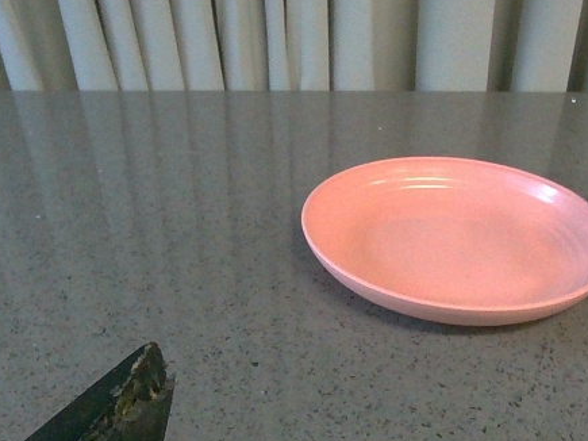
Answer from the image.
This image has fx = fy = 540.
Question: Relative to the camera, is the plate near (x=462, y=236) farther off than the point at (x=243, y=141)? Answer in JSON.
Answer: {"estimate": false}

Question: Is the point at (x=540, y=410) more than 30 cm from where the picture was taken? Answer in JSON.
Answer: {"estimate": false}

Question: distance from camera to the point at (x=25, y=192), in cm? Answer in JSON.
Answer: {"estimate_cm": 45.6}

